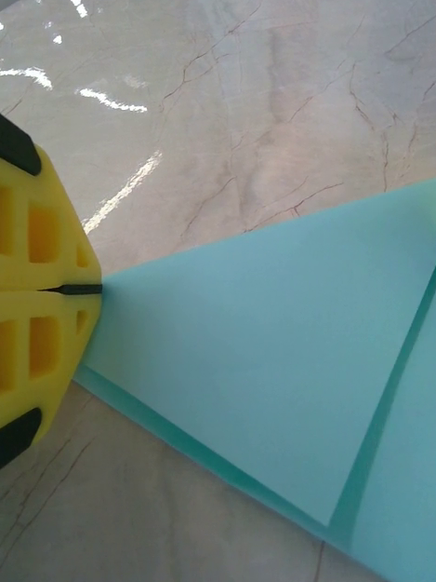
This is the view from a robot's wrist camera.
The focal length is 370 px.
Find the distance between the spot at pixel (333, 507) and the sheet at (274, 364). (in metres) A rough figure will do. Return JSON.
{"estimate_m": 0.03}

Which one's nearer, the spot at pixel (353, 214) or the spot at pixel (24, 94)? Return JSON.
{"estimate": "spot at pixel (353, 214)"}

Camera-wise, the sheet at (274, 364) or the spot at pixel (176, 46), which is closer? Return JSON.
{"estimate": "sheet at (274, 364)"}

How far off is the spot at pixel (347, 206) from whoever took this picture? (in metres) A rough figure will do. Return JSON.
{"estimate_m": 0.10}

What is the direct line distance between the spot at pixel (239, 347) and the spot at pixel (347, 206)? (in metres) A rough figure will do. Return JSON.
{"estimate_m": 0.05}

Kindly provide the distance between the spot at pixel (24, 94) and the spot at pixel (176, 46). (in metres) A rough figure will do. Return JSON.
{"estimate_m": 0.07}

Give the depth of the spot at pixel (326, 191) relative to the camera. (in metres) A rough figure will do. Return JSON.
{"estimate_m": 0.10}

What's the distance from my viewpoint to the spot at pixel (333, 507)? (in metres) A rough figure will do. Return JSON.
{"estimate_m": 0.06}

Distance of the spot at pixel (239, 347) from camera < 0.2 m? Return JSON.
{"estimate": true}

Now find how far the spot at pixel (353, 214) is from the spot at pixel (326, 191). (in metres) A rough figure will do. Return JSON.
{"estimate_m": 0.01}

